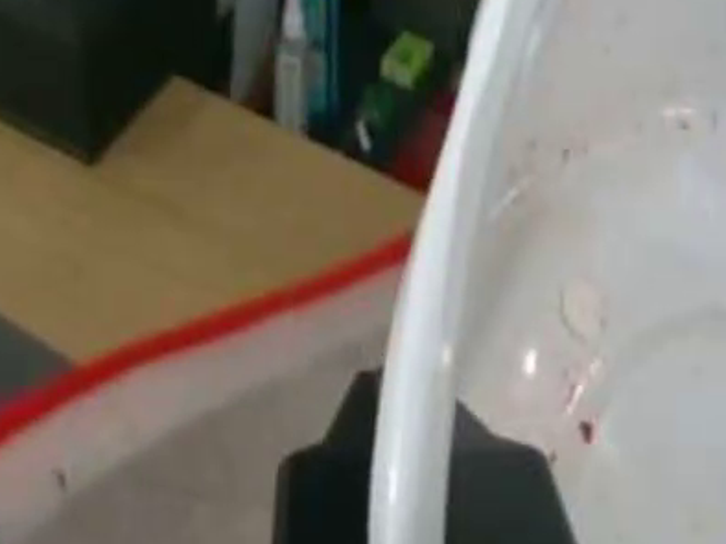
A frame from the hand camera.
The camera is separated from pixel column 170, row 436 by 22.2 centimeters.
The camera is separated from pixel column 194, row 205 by 68.2 centimeters.
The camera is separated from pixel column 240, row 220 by 68.0 centimeters.
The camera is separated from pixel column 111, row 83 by 69.4 centimeters.
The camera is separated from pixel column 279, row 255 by 66.4 centimeters.
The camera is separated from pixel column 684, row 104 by 18.7 centimeters.
